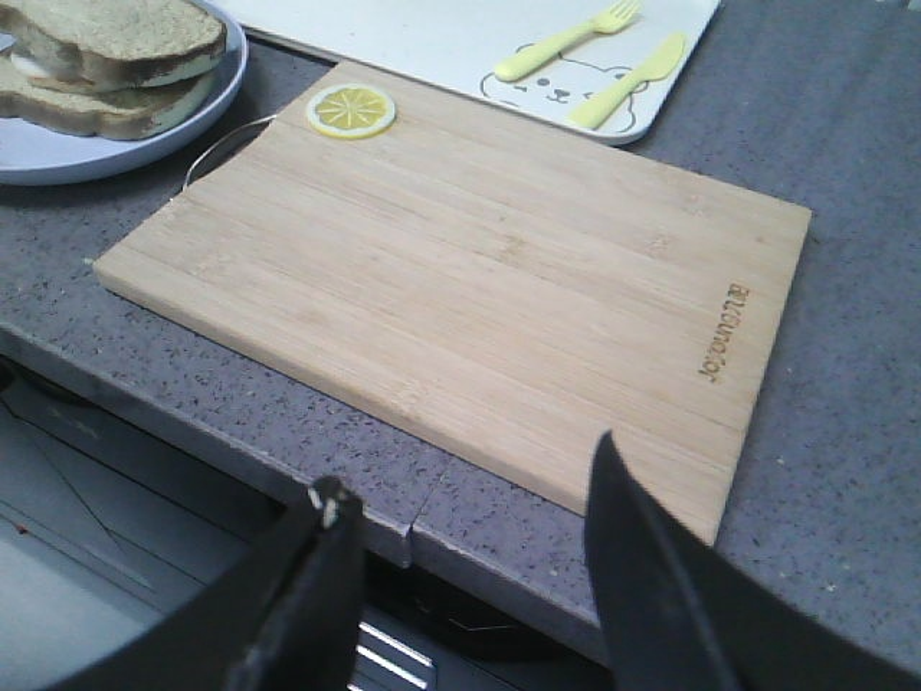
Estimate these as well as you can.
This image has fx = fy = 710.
### How far do the arm's fingertips sit from the plate at (x=62, y=164)? No need to be exact.
386 mm

### Is the brown-crusted bread slice at (x=91, y=46) to your left, gripper-wise?
yes

### In the wrist camera's image, what's the vertical gap between the brown-crusted bread slice at (x=91, y=46) and the gripper's pointing direction? No need to be exact.
up 79 mm

